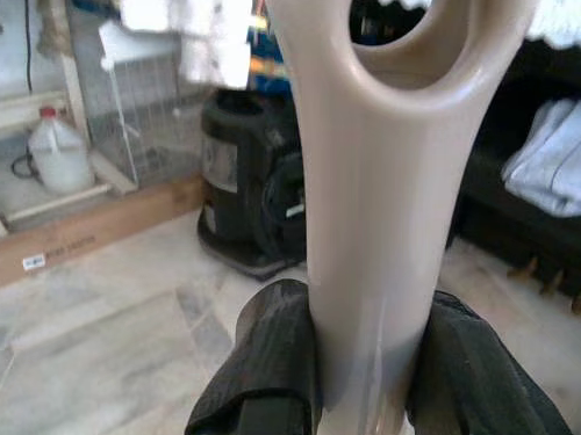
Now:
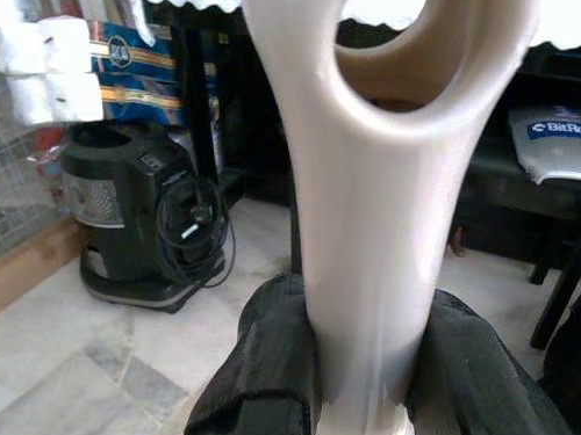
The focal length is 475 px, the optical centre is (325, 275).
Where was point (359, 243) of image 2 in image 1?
moved
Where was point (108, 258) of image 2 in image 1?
[218, 216]
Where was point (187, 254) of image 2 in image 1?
[286, 232]
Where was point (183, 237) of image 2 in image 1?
[286, 214]
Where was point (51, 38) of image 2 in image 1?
[220, 6]
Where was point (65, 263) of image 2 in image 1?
[191, 210]
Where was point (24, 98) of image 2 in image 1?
[190, 57]
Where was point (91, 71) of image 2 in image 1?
[246, 41]
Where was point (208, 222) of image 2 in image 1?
hidden
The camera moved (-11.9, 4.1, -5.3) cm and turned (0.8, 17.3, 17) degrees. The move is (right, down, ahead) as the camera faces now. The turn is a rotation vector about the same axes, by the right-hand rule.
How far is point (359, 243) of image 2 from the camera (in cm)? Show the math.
Same point in image 1: it moved, so can't triangulate
Depth ≈ 6.5 cm
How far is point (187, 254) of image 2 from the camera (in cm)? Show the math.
Same point in image 1: (286, 232)
Lens distortion: small
Without the rotation = (286, 232) rotated by (-0.8, -17.3, -17) degrees = (124, 272)
Shift in x = 124 - 187 = -63 px
Pixels from centre = 124 - 325 = -201 px
Depth = (focal length × move right - pixels from centre × move ahead) / shift = (475 × (-11.9) - (-201) × (-5.3)) / (-63) = (-5652.5 - 1065.3) / (-63) = -6717.8 / (-63) = 106.6 cm
